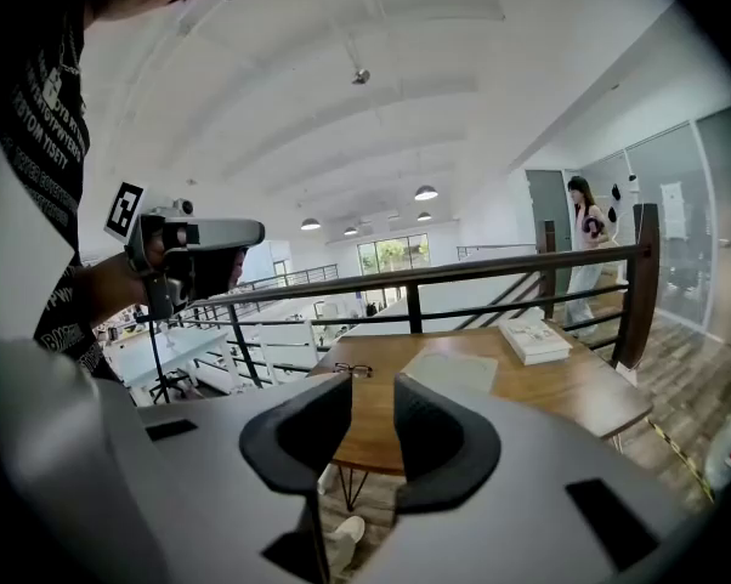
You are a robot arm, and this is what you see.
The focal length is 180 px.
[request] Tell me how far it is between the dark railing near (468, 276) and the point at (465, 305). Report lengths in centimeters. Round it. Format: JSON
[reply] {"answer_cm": 167}
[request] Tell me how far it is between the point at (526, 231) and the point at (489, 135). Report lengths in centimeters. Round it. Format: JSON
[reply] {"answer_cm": 183}
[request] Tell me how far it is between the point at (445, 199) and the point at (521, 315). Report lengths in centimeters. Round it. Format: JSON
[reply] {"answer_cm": 598}
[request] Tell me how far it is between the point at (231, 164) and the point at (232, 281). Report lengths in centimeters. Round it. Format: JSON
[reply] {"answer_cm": 491}
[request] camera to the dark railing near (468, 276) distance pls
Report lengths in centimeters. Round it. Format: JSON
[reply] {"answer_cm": 78}
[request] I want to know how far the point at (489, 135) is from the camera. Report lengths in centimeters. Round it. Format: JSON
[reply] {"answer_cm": 212}
